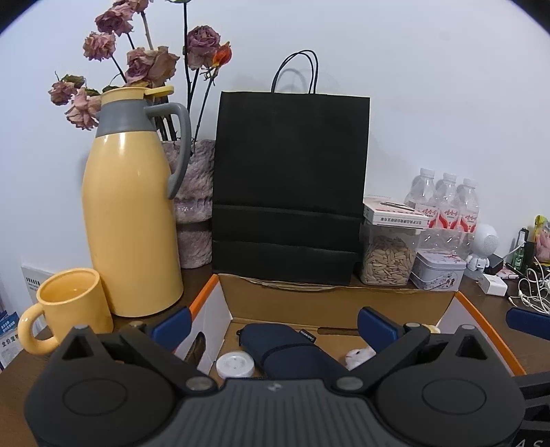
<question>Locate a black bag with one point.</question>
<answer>290,193</answer>
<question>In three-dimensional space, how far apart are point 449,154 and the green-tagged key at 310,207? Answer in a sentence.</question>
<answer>This photo doesn't show any green-tagged key.</answer>
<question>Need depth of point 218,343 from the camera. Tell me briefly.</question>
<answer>10.9 inches from the camera.</answer>
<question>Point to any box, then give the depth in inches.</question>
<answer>337,299, 12.0 inches</answer>
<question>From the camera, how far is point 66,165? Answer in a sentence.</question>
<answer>It's 20.8 inches away.</answer>
